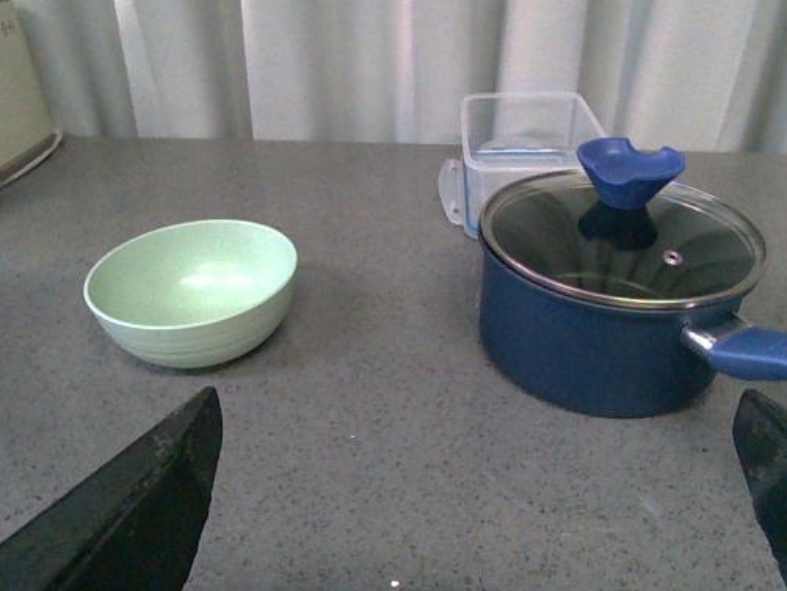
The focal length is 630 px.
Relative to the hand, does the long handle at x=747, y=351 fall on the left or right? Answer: right
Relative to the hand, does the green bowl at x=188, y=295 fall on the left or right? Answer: left
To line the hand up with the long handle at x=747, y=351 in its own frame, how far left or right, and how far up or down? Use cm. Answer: 15.0 centimetres right / 11.5 centimetres down
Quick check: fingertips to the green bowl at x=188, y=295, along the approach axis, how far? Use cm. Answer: 31.0 centimetres
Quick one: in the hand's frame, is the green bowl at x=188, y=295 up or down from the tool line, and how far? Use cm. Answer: 18.0 centimetres down
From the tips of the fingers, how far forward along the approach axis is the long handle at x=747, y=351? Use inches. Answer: 6.3 inches
